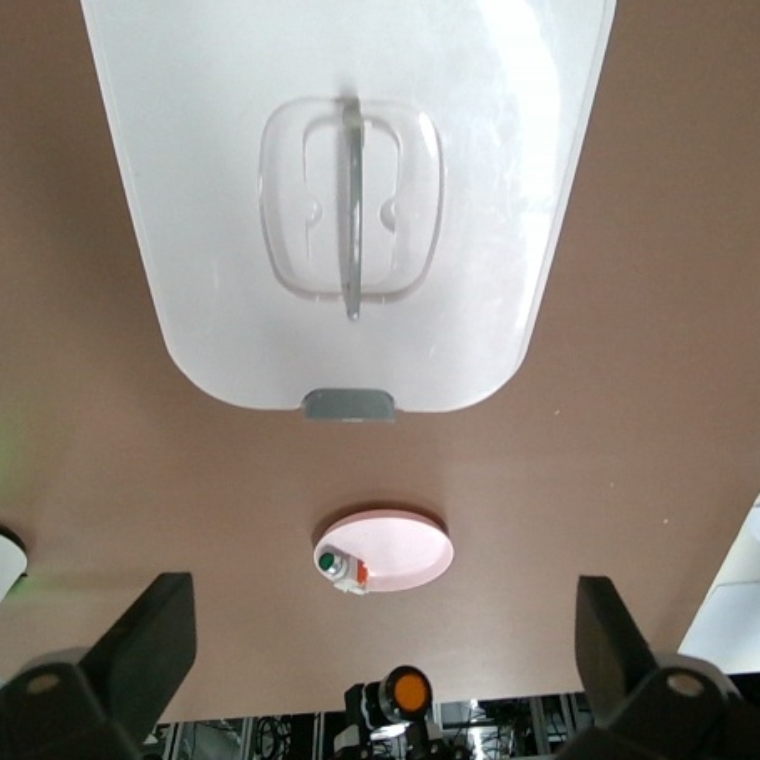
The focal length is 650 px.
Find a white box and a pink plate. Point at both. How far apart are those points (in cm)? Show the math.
White box: pixel (344, 59), depth ≈ 29.7 cm
Pink plate: pixel (405, 552), depth ≈ 87.0 cm
Difference in the image plane ≈ 39.1 cm
Depth difference = 87.0 - 29.7 = 57.3 cm
Straight-line distance = √(difference in the image plane² + depth difference²) = √(39.1² + 57.3²) = 69.4 cm
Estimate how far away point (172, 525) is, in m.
0.809
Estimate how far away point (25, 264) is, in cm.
53.5
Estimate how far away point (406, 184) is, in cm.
34.4
